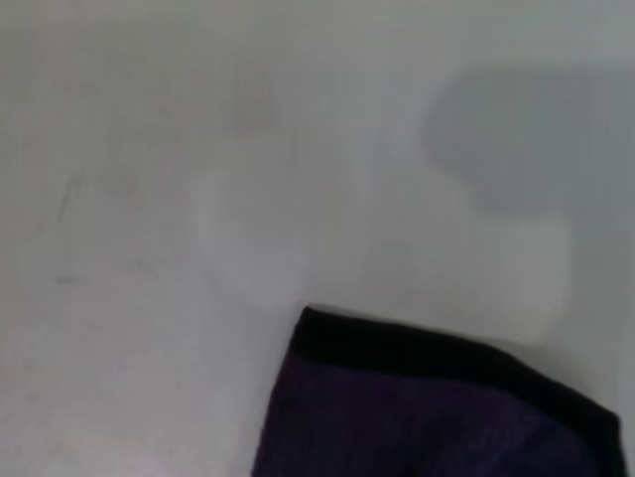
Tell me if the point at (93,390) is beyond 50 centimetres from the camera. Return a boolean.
false
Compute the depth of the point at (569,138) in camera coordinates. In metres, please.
0.217 metres from the camera.
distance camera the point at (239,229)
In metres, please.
Somewhere near 0.218 metres.
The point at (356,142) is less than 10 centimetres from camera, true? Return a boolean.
false
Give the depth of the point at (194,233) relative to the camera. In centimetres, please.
That's 21.8 centimetres.
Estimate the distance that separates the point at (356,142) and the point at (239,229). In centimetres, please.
Just about 5.3 centimetres.
